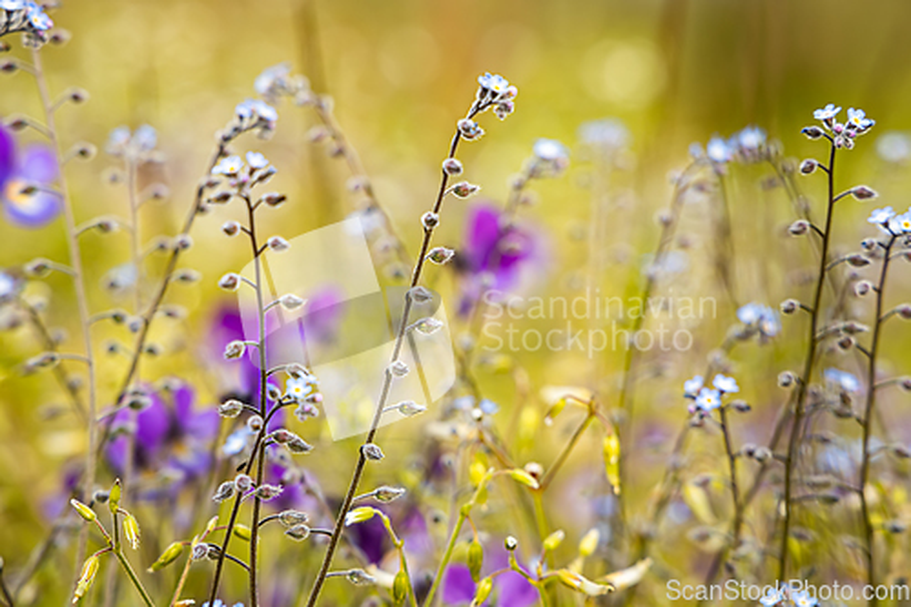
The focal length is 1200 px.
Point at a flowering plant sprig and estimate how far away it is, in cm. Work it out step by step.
Position in the image: (815, 308)
Opposite edges: (778, 578), (840, 108)
Size in pixels = √((840 − 778)² + (578 − 108)²) = 474 px
Real size ≈ 7.1 cm
Distance from the camera = focal length × real size ÷ size in pixels = 1200 × 7.1 ÷ 474 = 18.0 cm
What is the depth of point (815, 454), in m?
0.219
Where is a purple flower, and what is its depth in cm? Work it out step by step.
Position in the image: (166, 436)
Opposite edges: (106, 451), (217, 423)
Size in pixels = √((217 − 106)² + (451 − 423)²) = 114 px
Real size ≈ 2.2 cm
Distance from the camera = focal length × real size ÷ size in pixels = 1200 × 2.2 ÷ 114 = 23.2 cm
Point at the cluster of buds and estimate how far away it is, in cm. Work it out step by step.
Position in the image: (840, 128)
Opposite edges: (804, 128), (873, 124)
Size in pixels = √((873 − 804)² + (128 − 124)²) = 69 px
Real size ≈ 1.0 cm
Distance from the camera = focal length × real size ÷ size in pixels = 1200 × 1.0 ÷ 69 = 17.4 cm
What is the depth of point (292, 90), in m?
0.218
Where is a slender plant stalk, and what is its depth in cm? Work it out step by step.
Position in the image: (79, 290)
Opposite edges: (35, 50), (75, 582)
Size in pixels = √((75 − 35)² + (582 − 50)²) = 534 px
Real size ≈ 9.1 cm
Distance from the camera = focal length × real size ÷ size in pixels = 1200 × 9.1 ÷ 534 = 20.4 cm
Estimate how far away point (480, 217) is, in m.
0.260
